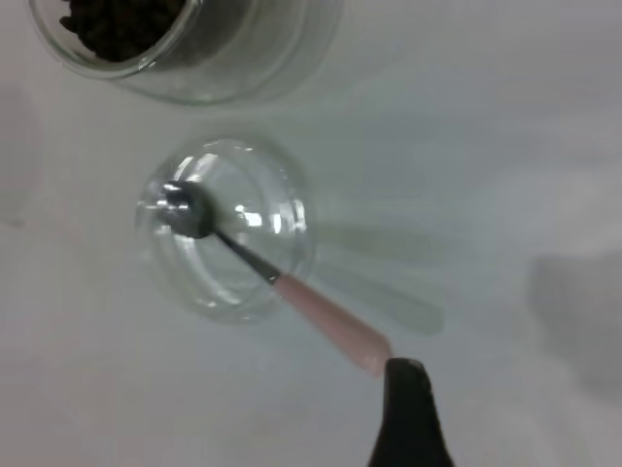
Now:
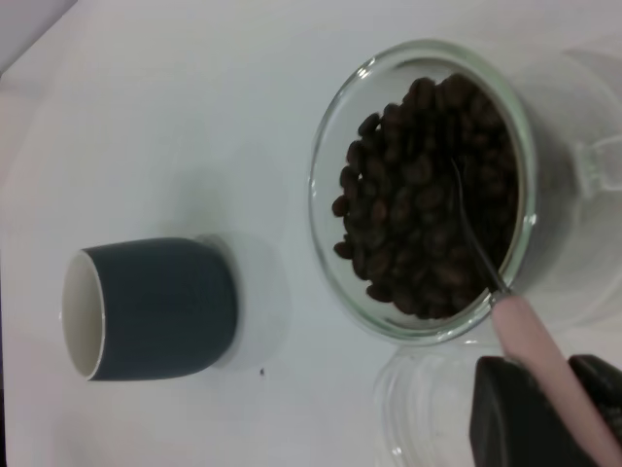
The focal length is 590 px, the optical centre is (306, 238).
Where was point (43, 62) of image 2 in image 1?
out of view
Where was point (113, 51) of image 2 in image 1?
out of view
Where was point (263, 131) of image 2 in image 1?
out of view
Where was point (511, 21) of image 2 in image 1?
out of view
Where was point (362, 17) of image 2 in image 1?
out of view
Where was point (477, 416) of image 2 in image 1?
on the gripper
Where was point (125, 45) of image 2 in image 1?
out of view
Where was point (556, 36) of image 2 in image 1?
out of view
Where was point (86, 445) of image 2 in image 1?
out of view
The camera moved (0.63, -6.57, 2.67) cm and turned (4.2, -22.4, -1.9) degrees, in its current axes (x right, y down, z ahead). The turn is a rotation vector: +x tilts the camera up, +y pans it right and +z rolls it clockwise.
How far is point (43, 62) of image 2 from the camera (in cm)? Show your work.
In image 1: out of view, so can't triangulate
Depth ≈ 71.8 cm
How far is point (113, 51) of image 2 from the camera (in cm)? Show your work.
In image 1: out of view, so can't triangulate
Depth ≈ 54.9 cm
